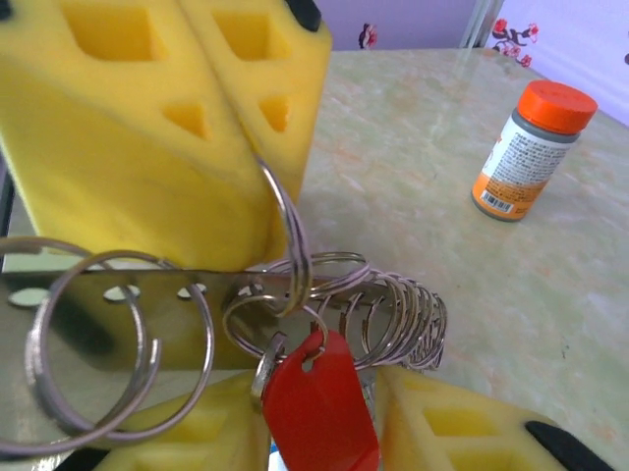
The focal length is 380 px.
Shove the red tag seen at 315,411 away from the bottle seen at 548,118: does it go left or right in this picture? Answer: Left
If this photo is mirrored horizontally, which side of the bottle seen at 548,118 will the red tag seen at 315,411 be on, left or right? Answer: Right
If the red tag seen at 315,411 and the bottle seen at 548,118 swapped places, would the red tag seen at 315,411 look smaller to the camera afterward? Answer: Yes
